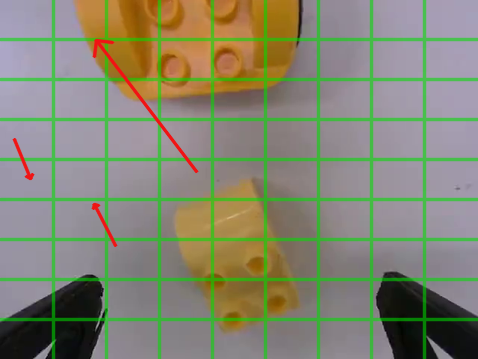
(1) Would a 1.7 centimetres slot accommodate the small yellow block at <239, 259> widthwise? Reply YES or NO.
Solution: NO.
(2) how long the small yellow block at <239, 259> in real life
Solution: 4.8 centimetres.
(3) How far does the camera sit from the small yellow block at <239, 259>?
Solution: 9.7 centimetres.
